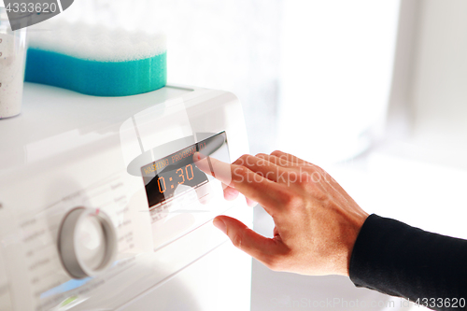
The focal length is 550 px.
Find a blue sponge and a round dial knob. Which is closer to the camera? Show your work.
Blue sponge: pixel (96, 60), depth ≈ 57.8 cm
Round dial knob: pixel (87, 242), depth ≈ 43.7 cm
Comparison: 43.7 < 57.8
Closer: round dial knob
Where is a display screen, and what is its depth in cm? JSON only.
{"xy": [178, 170], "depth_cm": 51.6}
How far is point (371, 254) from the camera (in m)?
0.547
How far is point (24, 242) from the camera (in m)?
0.409
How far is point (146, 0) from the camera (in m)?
0.791
